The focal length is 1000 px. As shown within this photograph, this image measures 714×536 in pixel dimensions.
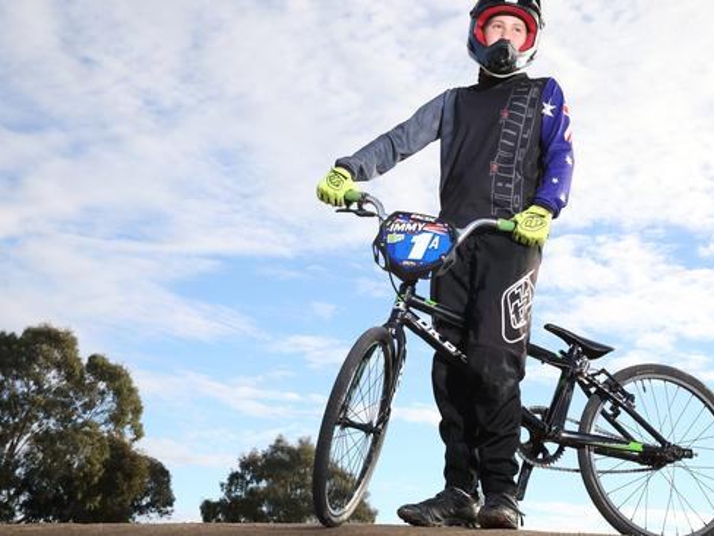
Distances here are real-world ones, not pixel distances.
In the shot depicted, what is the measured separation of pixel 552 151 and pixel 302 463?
41.0 metres

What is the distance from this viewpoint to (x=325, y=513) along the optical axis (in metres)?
5.17

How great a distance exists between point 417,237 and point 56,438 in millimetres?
36220

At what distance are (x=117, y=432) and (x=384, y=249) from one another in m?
36.7

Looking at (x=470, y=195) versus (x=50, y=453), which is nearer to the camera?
(x=470, y=195)

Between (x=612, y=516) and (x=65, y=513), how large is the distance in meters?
36.5

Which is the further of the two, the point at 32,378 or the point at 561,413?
the point at 32,378

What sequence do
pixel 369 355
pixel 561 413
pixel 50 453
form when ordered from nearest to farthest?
pixel 369 355
pixel 561 413
pixel 50 453

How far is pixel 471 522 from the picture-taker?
5.79 metres

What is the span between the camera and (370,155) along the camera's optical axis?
6.20 meters

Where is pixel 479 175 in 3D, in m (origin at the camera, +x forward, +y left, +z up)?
(6.04, -0.74, 0.56)

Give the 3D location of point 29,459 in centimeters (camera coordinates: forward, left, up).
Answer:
(3934, 1277, -746)

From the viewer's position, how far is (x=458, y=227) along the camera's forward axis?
232 inches

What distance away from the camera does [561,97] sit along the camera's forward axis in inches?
248

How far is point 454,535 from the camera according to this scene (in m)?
5.13

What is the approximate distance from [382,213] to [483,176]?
31.4 inches

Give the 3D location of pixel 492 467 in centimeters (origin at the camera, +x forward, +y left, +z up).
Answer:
(580, -79, -116)

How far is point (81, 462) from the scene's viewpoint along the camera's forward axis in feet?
128

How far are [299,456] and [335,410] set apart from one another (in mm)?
42090

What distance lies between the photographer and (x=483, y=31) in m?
6.31

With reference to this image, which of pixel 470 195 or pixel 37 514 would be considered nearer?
pixel 470 195

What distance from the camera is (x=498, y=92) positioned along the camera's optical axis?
629 centimetres

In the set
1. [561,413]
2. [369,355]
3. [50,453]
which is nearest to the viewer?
[369,355]
